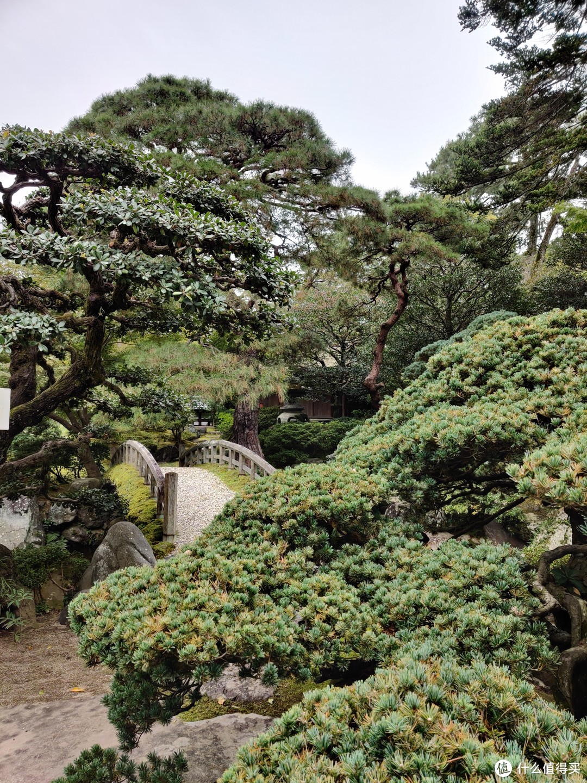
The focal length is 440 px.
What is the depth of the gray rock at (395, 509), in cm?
286.9
